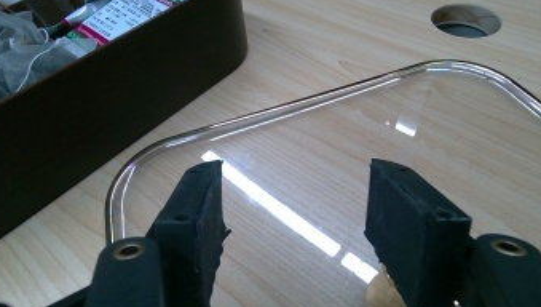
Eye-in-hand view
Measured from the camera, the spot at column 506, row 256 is 2.5 inches away.
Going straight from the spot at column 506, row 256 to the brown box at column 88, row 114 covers 7.4 inches.
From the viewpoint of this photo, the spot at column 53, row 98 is 6.4 inches away.
